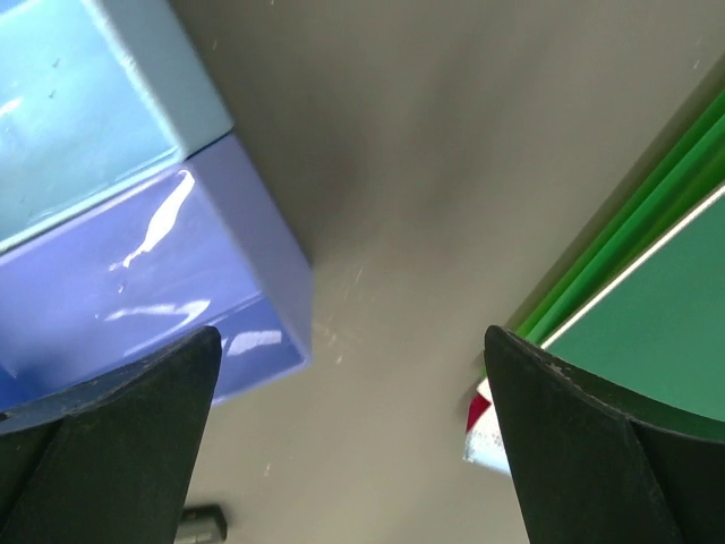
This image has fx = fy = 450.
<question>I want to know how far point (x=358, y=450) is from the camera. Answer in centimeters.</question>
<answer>25.6 cm</answer>
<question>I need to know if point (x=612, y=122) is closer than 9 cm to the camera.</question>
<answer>No</answer>
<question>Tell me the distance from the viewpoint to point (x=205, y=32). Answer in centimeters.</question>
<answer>17.1 cm</answer>
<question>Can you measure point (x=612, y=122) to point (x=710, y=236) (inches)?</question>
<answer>2.4 in</answer>
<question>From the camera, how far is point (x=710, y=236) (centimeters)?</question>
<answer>17.8 cm</answer>
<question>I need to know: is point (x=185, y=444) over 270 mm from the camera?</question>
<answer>No</answer>
